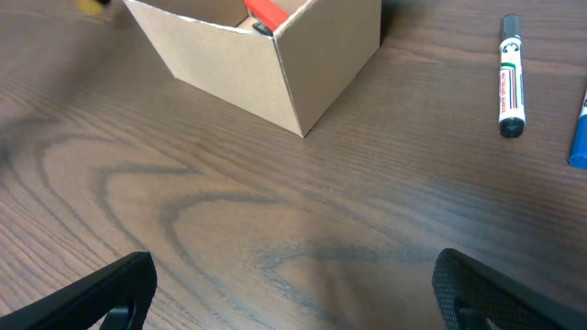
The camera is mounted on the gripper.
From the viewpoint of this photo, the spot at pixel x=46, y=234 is 26.0 cm away.
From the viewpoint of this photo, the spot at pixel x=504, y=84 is 22.6 cm away.
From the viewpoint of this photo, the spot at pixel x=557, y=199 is 18.5 cm away.
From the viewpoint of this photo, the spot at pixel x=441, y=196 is 20.2 cm away.
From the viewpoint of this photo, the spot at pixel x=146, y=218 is 24.5 cm away.
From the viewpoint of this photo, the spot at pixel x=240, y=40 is 19.7 cm away.
